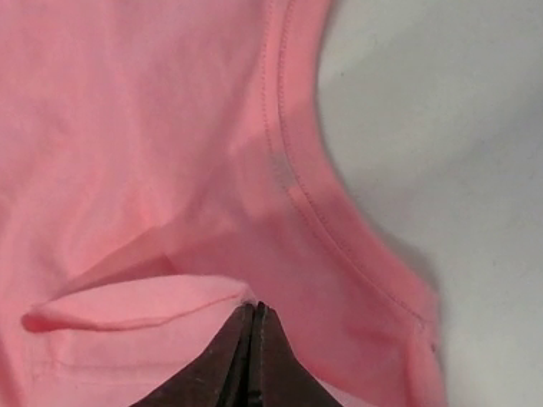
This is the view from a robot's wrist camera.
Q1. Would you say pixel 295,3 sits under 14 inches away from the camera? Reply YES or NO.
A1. YES

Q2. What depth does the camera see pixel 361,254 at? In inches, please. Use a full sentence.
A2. Pixel 361,254 sits 9.7 inches from the camera.

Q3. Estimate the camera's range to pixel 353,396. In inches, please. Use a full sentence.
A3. Along the camera's viewing axis, pixel 353,396 is 10.0 inches out.

